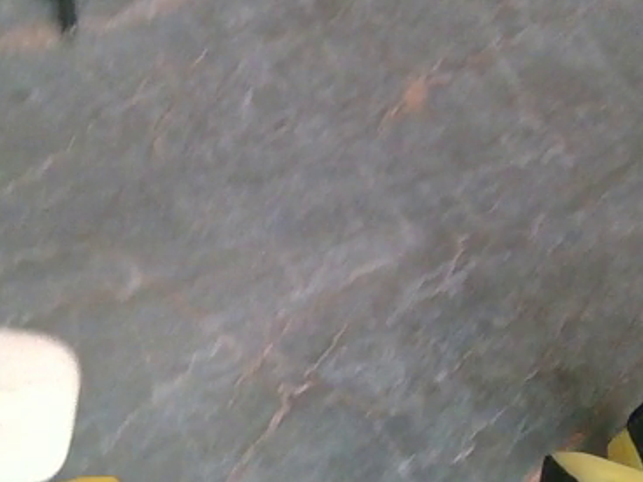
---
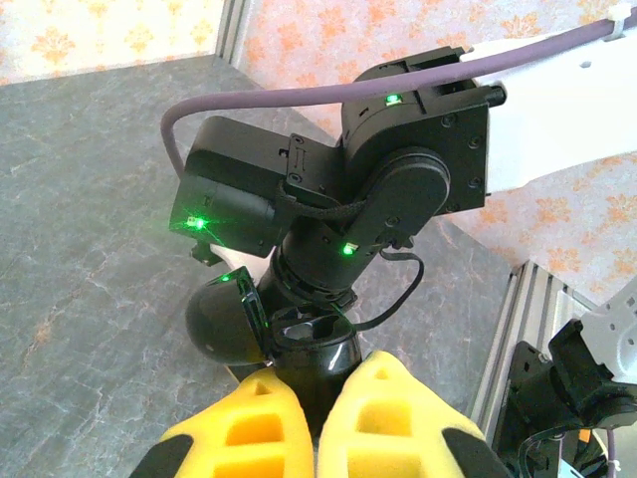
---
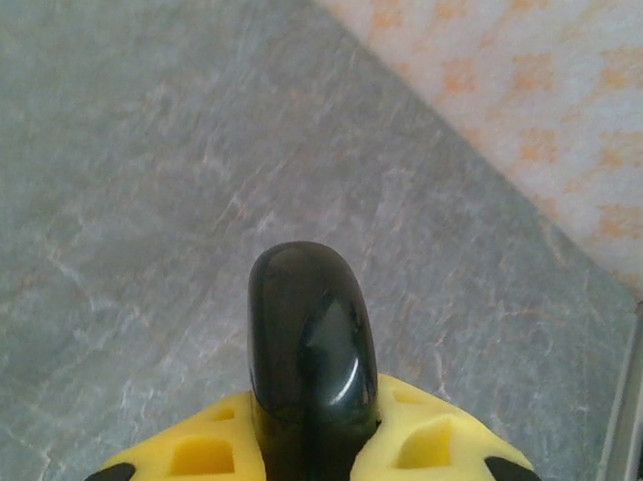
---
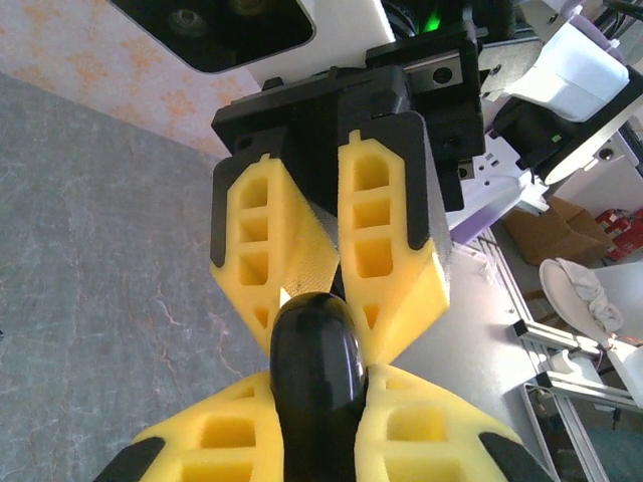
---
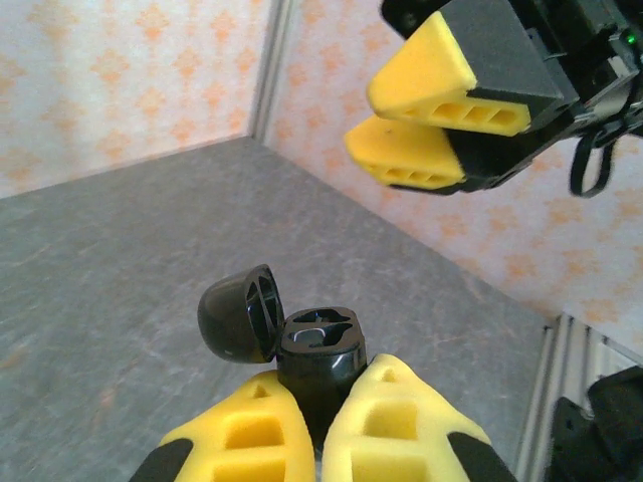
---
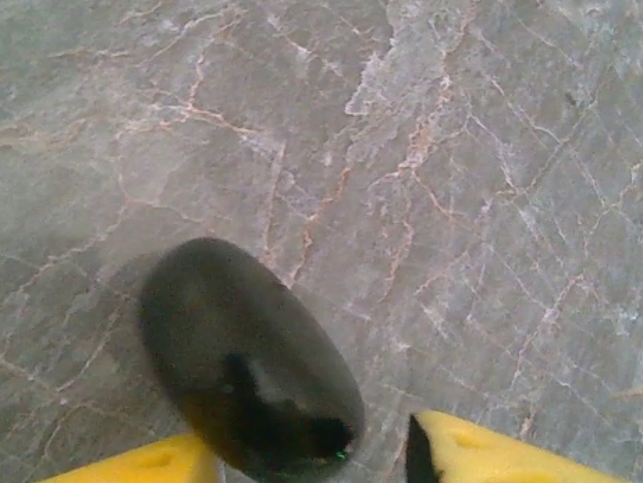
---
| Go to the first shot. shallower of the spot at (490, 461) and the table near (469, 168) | The spot at (490, 461) |
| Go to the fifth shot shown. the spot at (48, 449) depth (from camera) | 328 millimeters |
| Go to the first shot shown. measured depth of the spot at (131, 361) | 232 millimeters |
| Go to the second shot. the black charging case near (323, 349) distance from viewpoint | 84 millimeters |
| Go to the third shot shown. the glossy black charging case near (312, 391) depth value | 62 millimeters |
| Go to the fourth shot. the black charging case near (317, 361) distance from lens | 76 millimeters |
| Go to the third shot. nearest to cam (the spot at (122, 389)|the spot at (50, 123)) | The spot at (122, 389) |
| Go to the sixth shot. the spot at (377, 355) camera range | 141 millimeters |
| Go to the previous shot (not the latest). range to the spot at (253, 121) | 896 millimeters |
